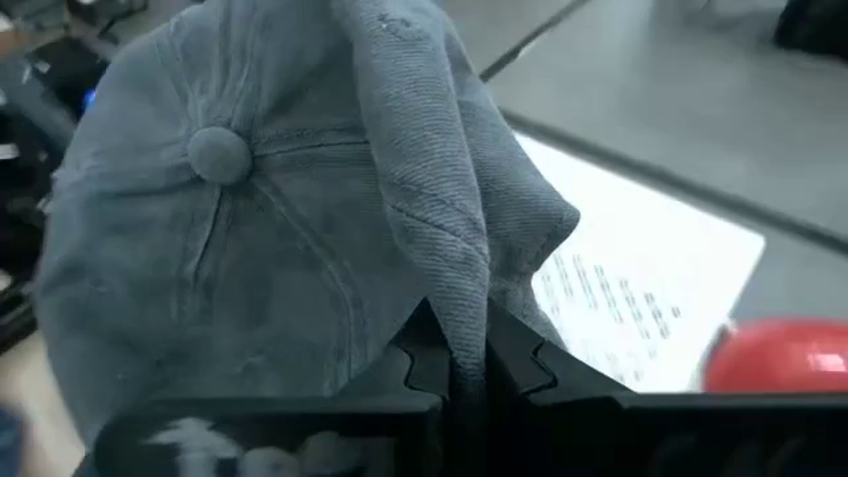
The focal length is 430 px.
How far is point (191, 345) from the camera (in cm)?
14.6
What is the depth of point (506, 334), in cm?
7.8
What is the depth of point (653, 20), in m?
2.355
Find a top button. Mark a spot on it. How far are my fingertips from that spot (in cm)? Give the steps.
Where the fingertips would meet: at (463, 309), depth ~ 10.9 cm
Top button: at (217, 151), depth ~ 13.4 cm
Ahead = object depth - fingertip depth = 13.4 - 10.9 = 2.5 cm
Right of the fingertips ~ -7.4 cm
Down from the fingertips ~ -4.5 cm
Distance = sqrt(ahead**2 + right**2 + down**2) = sqrt(2.5**2 + (-7.4)**2 + (-4.5)**2) = 9.0 cm
